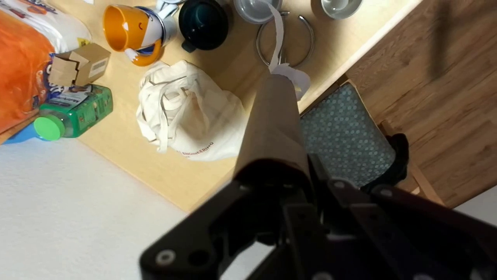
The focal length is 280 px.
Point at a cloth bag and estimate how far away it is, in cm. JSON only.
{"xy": [194, 120], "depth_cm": 65.3}
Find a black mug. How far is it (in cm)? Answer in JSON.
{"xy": [202, 25], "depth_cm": 60.1}
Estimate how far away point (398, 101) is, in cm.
145.6
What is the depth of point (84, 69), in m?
0.652
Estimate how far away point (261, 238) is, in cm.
12.4
